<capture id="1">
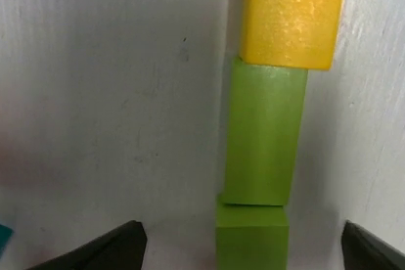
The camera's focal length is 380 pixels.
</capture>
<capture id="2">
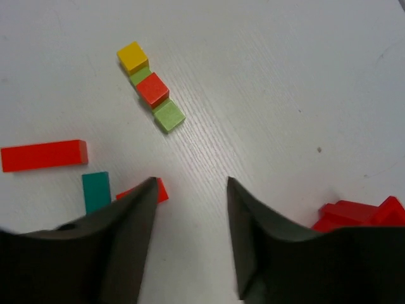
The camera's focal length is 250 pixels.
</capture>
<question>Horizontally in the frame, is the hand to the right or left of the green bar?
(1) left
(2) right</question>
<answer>(2)</answer>
